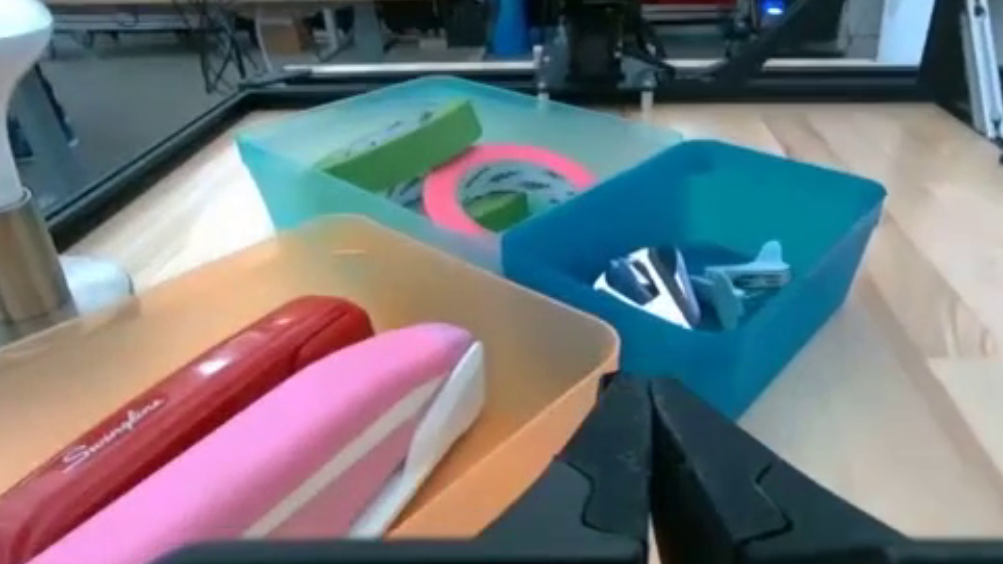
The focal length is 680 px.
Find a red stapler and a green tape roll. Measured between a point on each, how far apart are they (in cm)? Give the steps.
Red stapler: pixel (313, 327), depth ≈ 28.8 cm
Green tape roll: pixel (413, 144), depth ≈ 40.2 cm
Difference across the image ≈ 10.4 cm
Depth difference = 40.2 − 28.8 = 11.4 cm
Straight-line distance = √(difference across the image² + depth difference²) = √(10.4² + 11.4²) = 15.4 cm
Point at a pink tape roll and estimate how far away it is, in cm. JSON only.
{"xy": [533, 165], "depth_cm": 44.3}
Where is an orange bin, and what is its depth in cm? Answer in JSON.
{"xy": [7, 408], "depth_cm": 24.6}
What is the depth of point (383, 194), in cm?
40.1
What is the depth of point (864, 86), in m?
0.710
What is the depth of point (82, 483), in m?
0.197
